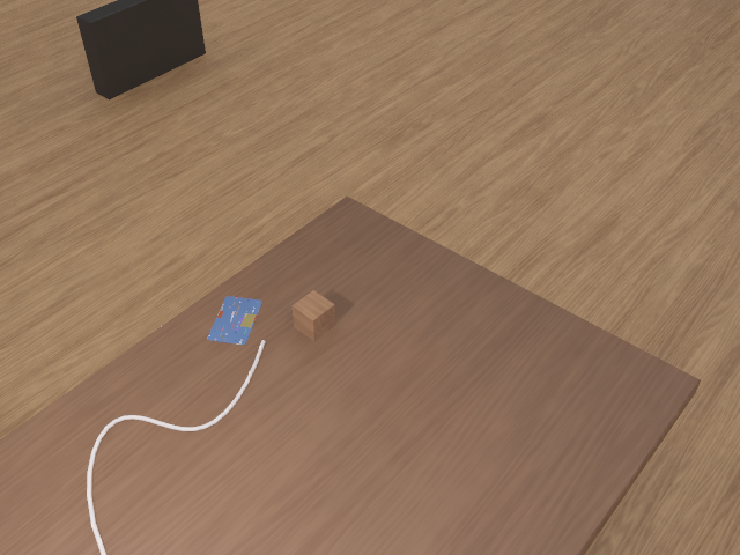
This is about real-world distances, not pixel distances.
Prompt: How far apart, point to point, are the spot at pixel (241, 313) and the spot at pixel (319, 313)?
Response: approximately 13 centimetres

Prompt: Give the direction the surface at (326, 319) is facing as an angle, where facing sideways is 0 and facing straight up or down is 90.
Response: approximately 1 degree

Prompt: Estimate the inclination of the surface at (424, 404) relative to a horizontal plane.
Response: approximately 0 degrees

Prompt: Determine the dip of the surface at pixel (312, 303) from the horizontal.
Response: approximately 0 degrees

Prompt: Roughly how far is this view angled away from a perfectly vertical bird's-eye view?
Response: approximately 47 degrees

